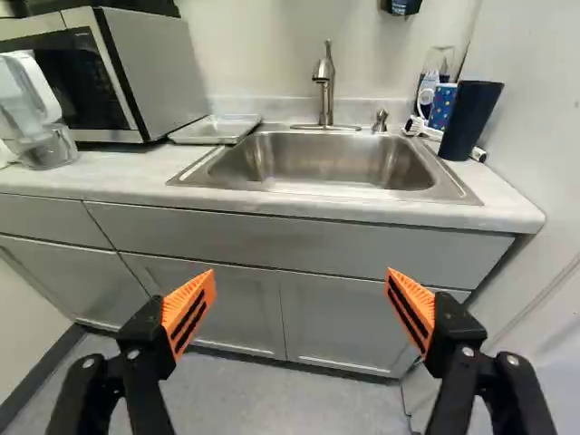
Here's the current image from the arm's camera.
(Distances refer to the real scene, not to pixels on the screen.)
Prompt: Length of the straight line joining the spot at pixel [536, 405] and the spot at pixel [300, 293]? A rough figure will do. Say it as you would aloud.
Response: Five hundred thirty-six millimetres.

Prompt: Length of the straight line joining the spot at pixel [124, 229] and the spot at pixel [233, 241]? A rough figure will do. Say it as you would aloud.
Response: Two hundred eighty millimetres.

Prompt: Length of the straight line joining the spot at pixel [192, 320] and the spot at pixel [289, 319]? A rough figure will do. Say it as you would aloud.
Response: Six hundred thirteen millimetres.

